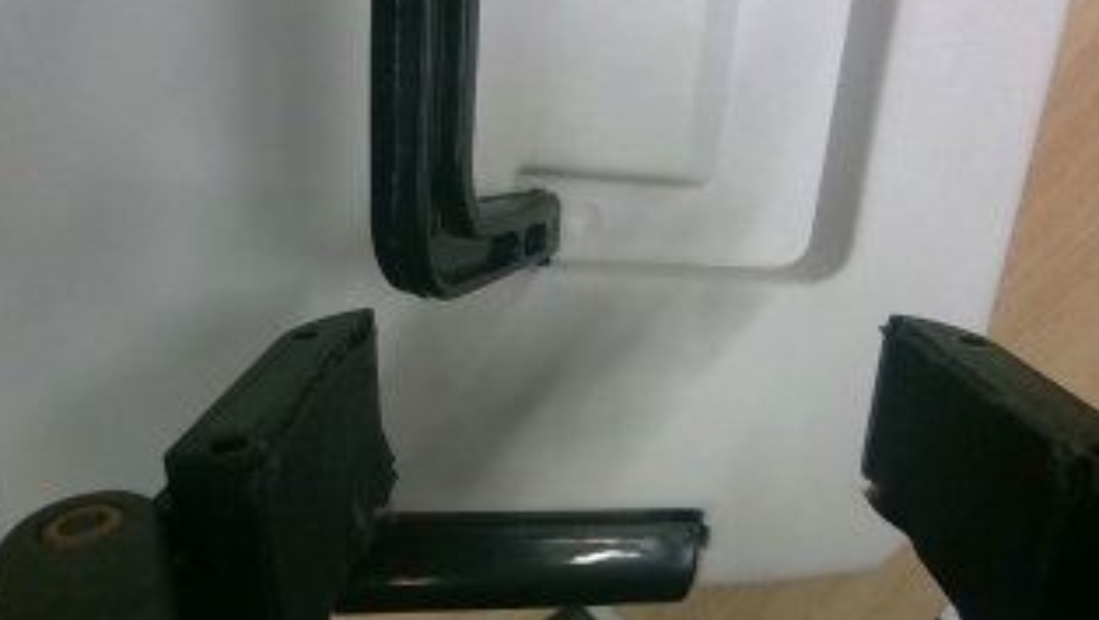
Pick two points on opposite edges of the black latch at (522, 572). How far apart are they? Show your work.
Physical size: about 1.8 cm
Edge pixels: (521, 512), (524, 607)
Size in pixels = sqrt((524 - 521)^2 + (607 - 512)^2) = 95 px
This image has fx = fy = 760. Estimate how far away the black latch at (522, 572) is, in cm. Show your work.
Depth = focal length * physical size / size in pixels = 760 * 1.8 / 95 = 14.4 cm
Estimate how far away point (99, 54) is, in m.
0.11
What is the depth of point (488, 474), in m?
0.13
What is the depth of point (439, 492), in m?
0.13
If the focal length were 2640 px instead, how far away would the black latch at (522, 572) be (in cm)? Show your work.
Depth = focal length * physical size / size in pixels = 2640 * 1.8 / 95 = 50.0 cm
